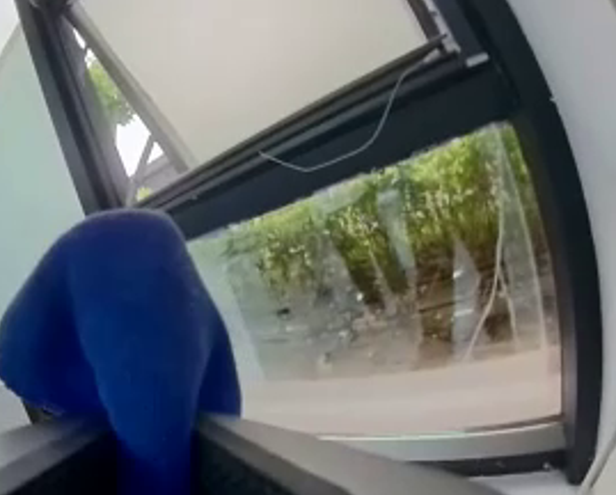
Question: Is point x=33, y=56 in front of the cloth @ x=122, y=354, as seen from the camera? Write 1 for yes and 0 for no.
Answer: 0

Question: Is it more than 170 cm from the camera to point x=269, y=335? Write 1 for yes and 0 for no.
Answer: 0

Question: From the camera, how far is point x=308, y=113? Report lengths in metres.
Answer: 0.585 m.

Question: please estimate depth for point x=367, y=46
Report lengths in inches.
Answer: 29.0 in.

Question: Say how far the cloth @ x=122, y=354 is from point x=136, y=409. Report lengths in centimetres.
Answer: 1.5 cm.

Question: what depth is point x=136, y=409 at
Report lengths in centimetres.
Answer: 7.6 cm.

